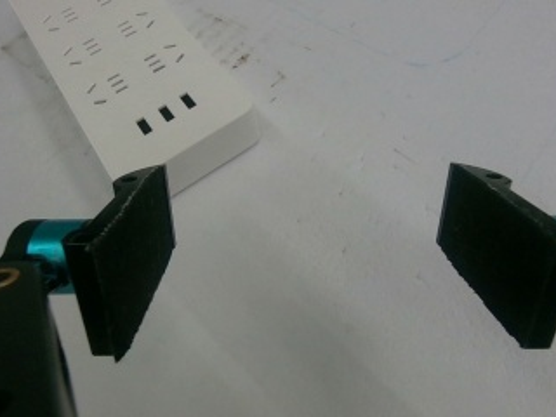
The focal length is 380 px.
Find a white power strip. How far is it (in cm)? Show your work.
Location: (162, 108)
Endpoints: (72, 109), (191, 38)
Size in the image = sqrt((191 - 72)^2 + (109 - 38)^2) = 139 px
Physical size ≈ 8.3 cm
Depth = focal length * physical size / size in the image = 380 * 8.3 / 139 = 22.7 cm
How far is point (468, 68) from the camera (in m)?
0.24
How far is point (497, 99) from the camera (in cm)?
23.0
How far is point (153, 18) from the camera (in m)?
0.25
